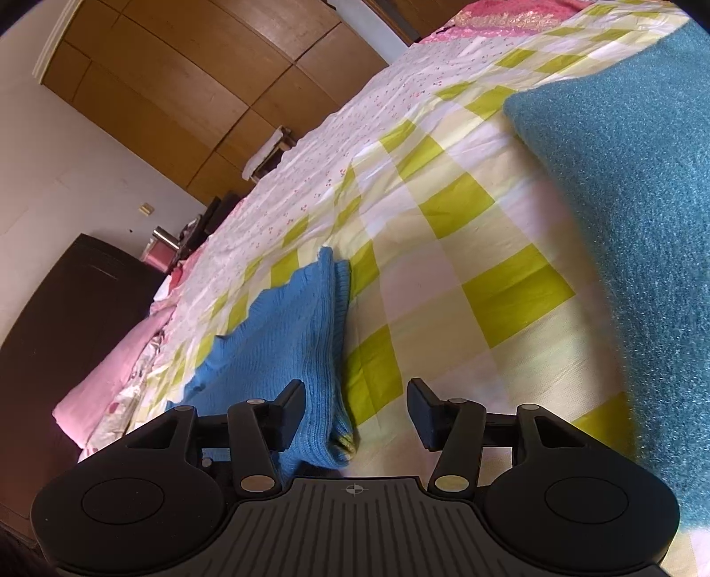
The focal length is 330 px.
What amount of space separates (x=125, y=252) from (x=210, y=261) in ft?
2.779

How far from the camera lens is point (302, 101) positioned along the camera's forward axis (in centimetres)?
185.8

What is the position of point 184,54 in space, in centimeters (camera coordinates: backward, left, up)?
(-149.2, 113.2, 167.1)

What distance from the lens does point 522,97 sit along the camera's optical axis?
0.655ft

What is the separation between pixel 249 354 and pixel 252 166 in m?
1.865

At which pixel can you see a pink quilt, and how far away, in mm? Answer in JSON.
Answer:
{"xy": [111, 360], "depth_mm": 998}

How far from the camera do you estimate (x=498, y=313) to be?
18.0 centimetres

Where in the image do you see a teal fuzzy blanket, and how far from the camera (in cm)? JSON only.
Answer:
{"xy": [629, 213], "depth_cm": 8.5}

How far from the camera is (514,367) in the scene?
15.5 centimetres

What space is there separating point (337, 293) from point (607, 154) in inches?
8.94

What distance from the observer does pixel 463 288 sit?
20.9 centimetres

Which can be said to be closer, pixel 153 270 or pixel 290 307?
pixel 290 307

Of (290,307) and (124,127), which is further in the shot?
(124,127)

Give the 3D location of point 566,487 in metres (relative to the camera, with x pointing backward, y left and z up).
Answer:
(-0.049, -0.042, -0.036)

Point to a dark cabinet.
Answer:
(66, 320)

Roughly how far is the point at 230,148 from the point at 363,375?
2.343m

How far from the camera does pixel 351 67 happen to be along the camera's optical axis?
172.8cm

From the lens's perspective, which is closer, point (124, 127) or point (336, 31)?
point (336, 31)

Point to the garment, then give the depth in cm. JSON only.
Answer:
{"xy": [310, 337], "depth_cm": 23.9}

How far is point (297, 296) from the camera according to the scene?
34.3 cm

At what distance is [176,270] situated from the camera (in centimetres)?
146.3
